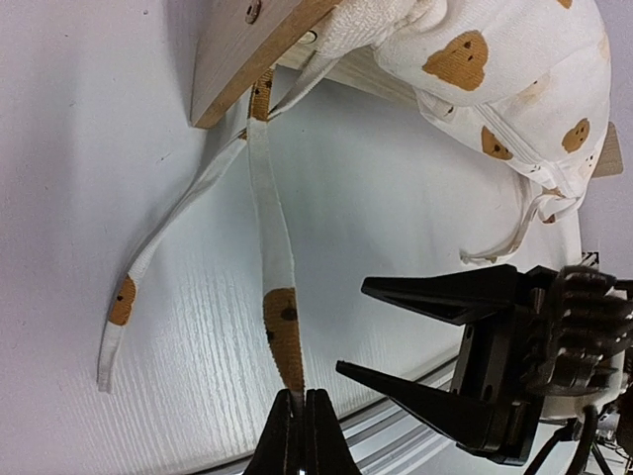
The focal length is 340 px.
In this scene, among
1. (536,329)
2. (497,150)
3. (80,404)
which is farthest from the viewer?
(497,150)

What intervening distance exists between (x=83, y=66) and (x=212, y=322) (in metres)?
0.192

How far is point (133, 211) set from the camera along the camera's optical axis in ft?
0.611

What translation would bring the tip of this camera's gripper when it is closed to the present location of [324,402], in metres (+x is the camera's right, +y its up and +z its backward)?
(0.005, 0.007, 0.010)

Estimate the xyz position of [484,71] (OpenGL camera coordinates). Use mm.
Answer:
(89, 80, -140)

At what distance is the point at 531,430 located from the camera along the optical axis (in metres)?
0.112

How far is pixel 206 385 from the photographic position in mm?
198

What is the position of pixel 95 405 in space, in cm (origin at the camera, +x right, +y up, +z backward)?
(-13.1, -10.7, -16.2)

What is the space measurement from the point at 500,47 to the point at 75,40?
262 millimetres

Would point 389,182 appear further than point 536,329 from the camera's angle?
Yes

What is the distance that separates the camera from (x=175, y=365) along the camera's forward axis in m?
0.190

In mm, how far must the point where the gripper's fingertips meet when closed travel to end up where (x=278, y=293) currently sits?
36

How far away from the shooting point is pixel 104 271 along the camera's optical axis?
17.5 centimetres

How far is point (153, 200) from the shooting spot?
19.3 cm

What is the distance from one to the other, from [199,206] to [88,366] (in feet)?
0.409

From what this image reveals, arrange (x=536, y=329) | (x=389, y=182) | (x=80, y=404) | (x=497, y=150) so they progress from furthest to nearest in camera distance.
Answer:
1. (x=389, y=182)
2. (x=497, y=150)
3. (x=80, y=404)
4. (x=536, y=329)

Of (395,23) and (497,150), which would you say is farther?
(497,150)

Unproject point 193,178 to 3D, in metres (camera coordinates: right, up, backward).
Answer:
(-0.073, 0.034, -0.206)

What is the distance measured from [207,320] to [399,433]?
0.665 feet

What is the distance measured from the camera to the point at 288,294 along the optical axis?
0.329 feet

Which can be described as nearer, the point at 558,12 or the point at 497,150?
the point at 558,12

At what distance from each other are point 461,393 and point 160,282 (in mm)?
189

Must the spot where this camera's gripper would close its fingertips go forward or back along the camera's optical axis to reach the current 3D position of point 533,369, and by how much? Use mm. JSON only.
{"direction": "forward", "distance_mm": 27}

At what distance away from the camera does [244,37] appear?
139 mm

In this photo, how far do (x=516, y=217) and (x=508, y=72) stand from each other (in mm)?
318

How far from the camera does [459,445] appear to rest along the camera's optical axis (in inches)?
4.92

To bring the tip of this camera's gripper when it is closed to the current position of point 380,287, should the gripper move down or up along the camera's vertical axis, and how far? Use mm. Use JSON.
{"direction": "up", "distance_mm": 24}
